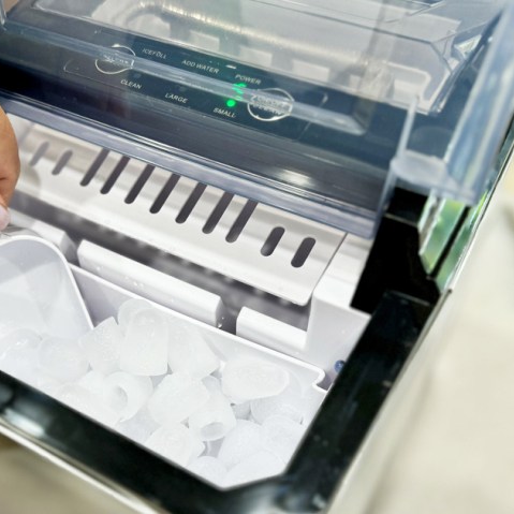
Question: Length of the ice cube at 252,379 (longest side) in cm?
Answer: 2.9 cm

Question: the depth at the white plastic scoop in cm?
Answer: 48.4 cm

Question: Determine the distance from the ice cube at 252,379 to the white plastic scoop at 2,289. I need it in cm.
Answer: 12.7 cm

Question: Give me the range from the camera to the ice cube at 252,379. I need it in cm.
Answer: 44.2 cm

